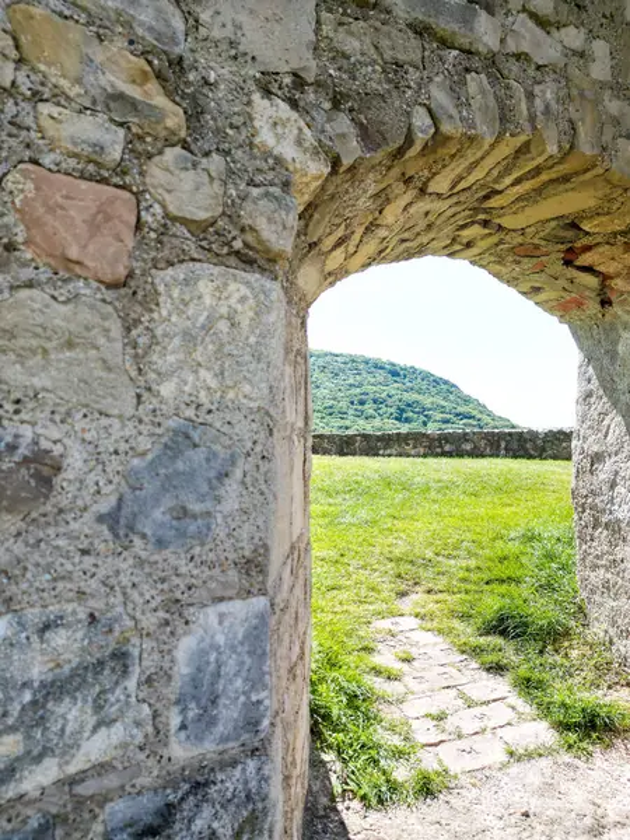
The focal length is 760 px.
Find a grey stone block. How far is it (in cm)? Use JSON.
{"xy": [223, 678], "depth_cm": 186.8}
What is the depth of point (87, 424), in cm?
175.0
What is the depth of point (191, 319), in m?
1.867
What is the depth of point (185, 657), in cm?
183.2
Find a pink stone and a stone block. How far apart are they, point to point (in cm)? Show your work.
Pink stone: at (76, 223), depth ≈ 174.9 cm
Stone block: at (95, 72), depth ≈ 177.5 cm
Offset in the image plane ≈ 36.0 cm
Depth offset = 177.5 - 174.9 = 2.6 cm
Distance = √(offset in the image plane² + depth offset²) = √(36.0² + 2.6²) = 36.1 cm
